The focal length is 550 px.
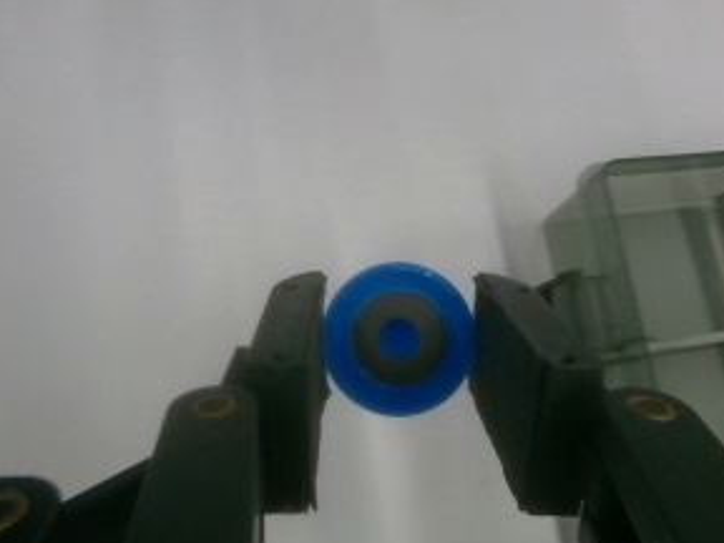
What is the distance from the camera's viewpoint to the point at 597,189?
5.71 inches

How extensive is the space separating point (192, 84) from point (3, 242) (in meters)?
0.08

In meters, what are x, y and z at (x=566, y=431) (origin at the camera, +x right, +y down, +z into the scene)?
(0.026, 0.021, 0.070)

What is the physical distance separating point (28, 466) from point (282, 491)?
0.375ft

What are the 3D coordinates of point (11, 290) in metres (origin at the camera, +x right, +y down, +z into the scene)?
(-0.104, 0.006, 0.158)

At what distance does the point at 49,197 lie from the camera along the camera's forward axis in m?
0.17

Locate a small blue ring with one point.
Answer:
(398, 340)

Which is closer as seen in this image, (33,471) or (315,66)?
(33,471)

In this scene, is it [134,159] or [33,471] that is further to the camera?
[134,159]

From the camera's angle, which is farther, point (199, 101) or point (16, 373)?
point (199, 101)

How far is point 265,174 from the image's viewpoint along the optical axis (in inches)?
6.95

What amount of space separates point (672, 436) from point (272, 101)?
0.16 meters

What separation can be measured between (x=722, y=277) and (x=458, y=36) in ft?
0.40

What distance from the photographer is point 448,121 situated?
18.9cm

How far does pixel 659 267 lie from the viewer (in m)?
0.18

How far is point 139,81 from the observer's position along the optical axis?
0.587ft

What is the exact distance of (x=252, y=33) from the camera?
188 millimetres

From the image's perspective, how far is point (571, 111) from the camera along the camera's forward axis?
196mm
